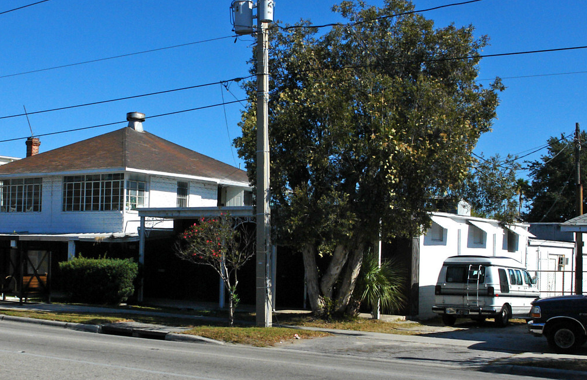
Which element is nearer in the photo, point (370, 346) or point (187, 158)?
point (370, 346)

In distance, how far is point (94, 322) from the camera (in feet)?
69.4

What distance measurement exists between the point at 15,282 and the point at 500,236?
18244mm

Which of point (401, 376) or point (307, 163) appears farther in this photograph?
point (307, 163)

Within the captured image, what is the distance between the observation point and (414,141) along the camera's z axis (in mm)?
21377

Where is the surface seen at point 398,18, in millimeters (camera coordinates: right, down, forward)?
(2986, -4934, 23014)

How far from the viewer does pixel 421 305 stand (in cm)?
2627

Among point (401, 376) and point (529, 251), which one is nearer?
point (401, 376)

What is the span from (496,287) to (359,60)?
788 cm

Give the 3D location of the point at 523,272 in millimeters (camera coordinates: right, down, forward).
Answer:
(7377, 2672, 25917)

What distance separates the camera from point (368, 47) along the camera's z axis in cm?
2306

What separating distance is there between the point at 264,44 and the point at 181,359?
953 cm

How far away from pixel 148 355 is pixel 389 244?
1375cm

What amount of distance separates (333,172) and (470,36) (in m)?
5.77

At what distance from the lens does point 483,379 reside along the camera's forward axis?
12.9 m

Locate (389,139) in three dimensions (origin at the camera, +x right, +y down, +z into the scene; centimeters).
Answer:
(249, -132, 2078)

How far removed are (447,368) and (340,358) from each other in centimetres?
224

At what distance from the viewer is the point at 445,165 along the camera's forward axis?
70.1 feet

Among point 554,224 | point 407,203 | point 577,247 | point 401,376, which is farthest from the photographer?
point 554,224

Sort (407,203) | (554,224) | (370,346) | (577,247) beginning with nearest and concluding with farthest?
(370,346) < (407,203) < (577,247) < (554,224)

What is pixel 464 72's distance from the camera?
925 inches

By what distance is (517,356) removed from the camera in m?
16.8

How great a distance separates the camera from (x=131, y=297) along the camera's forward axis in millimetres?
26969
